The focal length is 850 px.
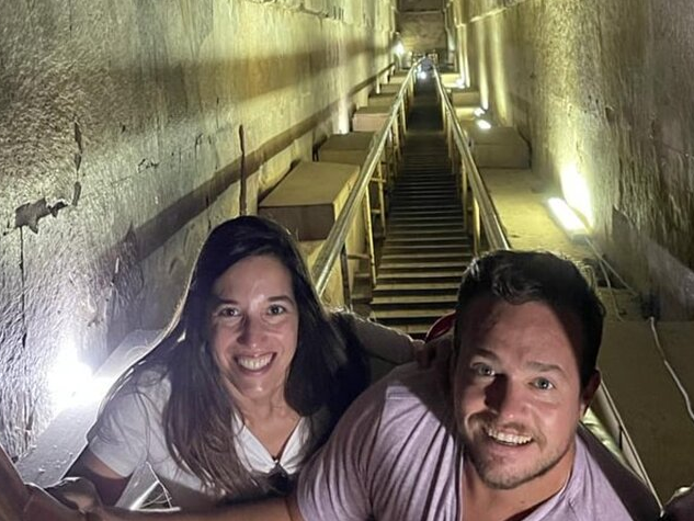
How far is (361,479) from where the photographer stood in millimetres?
1323

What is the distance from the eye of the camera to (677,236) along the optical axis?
334 centimetres

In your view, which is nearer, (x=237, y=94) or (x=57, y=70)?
(x=57, y=70)

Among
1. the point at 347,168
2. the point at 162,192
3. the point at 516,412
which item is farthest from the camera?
the point at 347,168

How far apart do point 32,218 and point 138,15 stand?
4.15 feet

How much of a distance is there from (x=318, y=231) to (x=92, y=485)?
362cm

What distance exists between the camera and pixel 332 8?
33.5 ft

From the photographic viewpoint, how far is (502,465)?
3.85 feet

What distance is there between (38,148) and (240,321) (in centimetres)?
107

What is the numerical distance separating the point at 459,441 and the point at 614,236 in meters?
3.46

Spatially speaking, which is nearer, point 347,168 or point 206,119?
point 206,119

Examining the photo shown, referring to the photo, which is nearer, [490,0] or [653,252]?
[653,252]

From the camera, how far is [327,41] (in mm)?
9660

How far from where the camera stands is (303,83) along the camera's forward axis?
25.3 ft

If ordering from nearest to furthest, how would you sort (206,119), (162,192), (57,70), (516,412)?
(516,412), (57,70), (162,192), (206,119)

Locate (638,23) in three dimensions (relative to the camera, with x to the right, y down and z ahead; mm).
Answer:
(1291, -1049, 3792)

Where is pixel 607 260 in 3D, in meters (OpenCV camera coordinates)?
(1.38, 0.00, 4.52)

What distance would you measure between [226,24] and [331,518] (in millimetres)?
3793

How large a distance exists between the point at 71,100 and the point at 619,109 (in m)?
2.82

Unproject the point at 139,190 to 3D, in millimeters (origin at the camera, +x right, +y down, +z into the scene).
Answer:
(-780, -264, 3184)

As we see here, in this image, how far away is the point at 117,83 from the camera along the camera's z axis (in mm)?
2947

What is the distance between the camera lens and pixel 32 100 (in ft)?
7.44

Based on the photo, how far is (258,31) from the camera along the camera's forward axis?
559 centimetres
